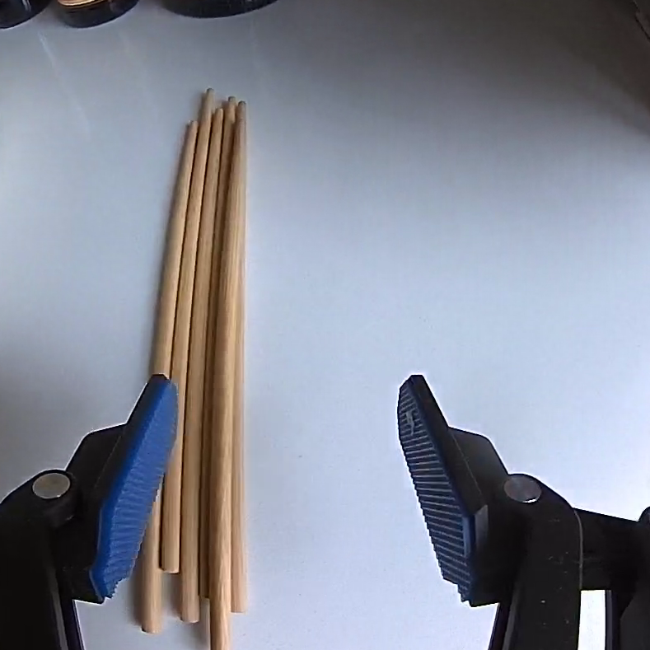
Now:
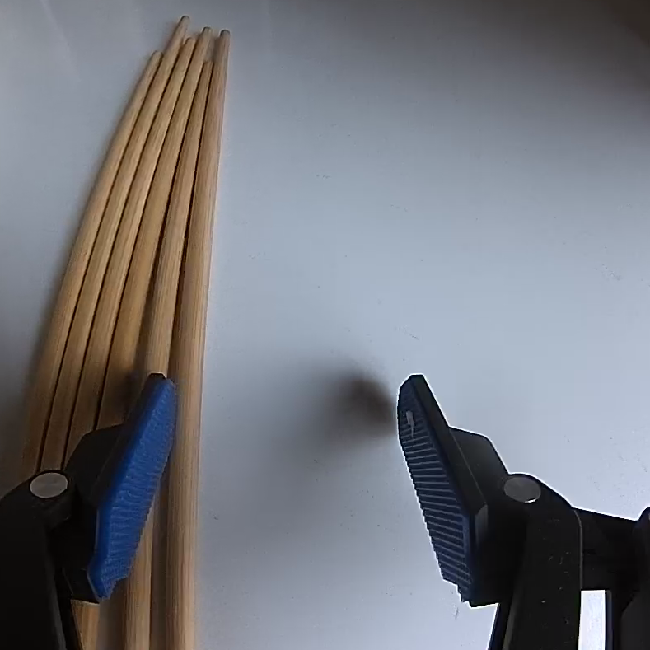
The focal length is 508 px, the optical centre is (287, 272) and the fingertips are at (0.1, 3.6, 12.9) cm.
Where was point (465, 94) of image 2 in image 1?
[438, 127]
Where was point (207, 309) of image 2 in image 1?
[241, 329]
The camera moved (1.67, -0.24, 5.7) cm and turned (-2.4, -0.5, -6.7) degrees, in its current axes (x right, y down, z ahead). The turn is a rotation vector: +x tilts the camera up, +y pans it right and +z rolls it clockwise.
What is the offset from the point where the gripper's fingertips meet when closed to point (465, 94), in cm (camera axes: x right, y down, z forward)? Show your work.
Same point in image 1: (438, 127)
Lens distortion: too large to triangulate
Estimated depth: about 18.3 cm
Right of the camera: about 7.1 cm
Down from the camera: about -7.0 cm
Offset = (right, down, depth) - fingertips = (7.1, -7.0, 18.3) - (0.1, 3.6, 12.9) = (7.0, -10.6, 5.4) cm
Between the fingers? no
